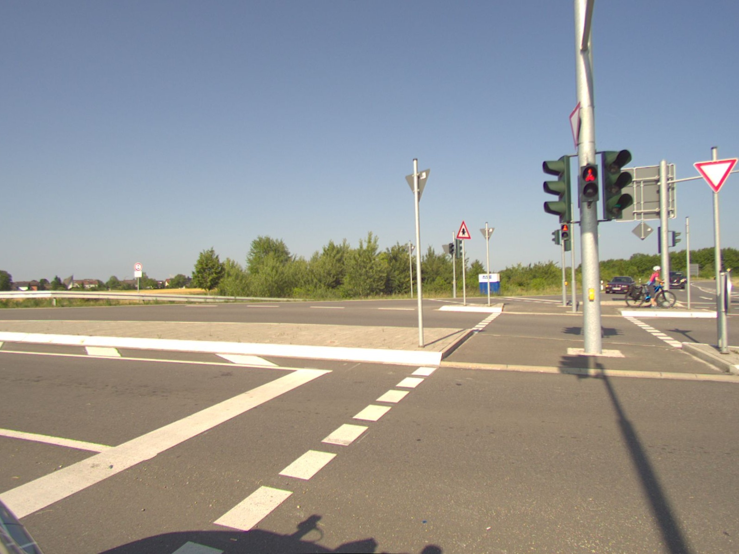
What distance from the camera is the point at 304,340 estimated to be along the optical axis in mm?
9131

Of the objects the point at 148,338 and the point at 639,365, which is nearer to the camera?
the point at 639,365

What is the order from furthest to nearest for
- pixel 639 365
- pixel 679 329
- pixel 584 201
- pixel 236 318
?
pixel 236 318 → pixel 679 329 → pixel 584 201 → pixel 639 365

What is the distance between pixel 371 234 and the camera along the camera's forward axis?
38660 millimetres

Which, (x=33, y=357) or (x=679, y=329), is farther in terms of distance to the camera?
(x=679, y=329)

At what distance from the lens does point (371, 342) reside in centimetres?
862

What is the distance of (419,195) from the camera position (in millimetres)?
8149

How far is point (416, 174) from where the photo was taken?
817cm

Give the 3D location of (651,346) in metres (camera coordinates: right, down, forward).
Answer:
(5.22, 1.26, 8.71)

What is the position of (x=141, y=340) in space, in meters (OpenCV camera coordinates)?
(-4.80, 1.30, 9.57)

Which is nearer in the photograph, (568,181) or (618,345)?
(568,181)

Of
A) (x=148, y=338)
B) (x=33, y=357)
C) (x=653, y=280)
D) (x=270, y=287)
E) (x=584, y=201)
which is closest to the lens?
(x=584, y=201)

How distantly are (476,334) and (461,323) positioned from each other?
277 centimetres

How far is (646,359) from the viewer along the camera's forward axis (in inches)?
289

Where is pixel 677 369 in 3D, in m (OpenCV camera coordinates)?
(4.30, 1.26, 6.58)

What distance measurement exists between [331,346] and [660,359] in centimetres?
534

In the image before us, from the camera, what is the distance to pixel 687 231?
16.8m

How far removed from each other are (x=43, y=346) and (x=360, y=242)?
99.9 feet

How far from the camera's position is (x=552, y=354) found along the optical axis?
7.77 metres

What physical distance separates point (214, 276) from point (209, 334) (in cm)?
2934

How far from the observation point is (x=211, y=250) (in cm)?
3898

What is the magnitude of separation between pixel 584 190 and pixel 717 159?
214cm

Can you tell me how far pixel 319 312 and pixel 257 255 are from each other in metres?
59.2
